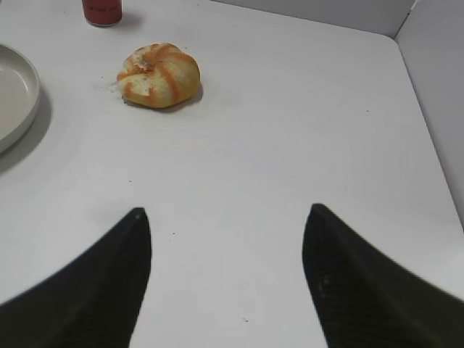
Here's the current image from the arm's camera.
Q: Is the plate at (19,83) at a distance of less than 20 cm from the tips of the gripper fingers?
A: no
